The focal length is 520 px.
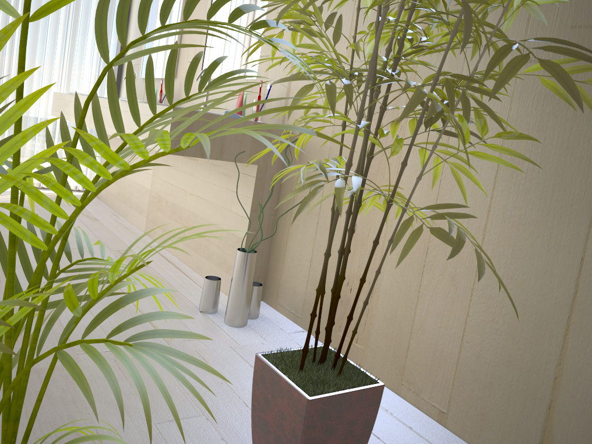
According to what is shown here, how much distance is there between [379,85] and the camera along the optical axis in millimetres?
979

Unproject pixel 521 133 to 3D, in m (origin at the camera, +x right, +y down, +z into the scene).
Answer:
(0.35, -0.14, 0.79)

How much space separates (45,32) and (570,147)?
147 inches

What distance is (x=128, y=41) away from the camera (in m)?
4.12

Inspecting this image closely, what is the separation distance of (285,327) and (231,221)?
0.55 meters

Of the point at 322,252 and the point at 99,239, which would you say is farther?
the point at 99,239

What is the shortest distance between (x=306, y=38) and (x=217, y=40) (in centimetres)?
88

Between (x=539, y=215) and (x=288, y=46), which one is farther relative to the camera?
(x=288, y=46)

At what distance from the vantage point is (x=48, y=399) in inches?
51.6

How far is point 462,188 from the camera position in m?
1.23

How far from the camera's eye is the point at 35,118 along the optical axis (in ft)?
12.6

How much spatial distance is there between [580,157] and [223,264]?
5.08ft

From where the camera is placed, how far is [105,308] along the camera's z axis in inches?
27.6

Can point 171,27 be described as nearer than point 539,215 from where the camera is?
Yes

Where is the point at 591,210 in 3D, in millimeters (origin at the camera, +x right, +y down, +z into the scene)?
(681, -28, 1192)

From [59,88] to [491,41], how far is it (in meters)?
3.62

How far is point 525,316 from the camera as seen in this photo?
132cm

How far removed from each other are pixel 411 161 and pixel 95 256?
1.68 m

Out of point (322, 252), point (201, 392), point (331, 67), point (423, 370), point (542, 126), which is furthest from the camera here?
point (322, 252)

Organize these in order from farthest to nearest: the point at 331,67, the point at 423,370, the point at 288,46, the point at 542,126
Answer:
the point at 288,46, the point at 423,370, the point at 542,126, the point at 331,67

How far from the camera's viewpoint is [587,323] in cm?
120

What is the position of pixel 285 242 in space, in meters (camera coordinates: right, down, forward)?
(-0.05, 0.08, 2.19)

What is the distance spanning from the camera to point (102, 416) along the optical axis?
4.19ft
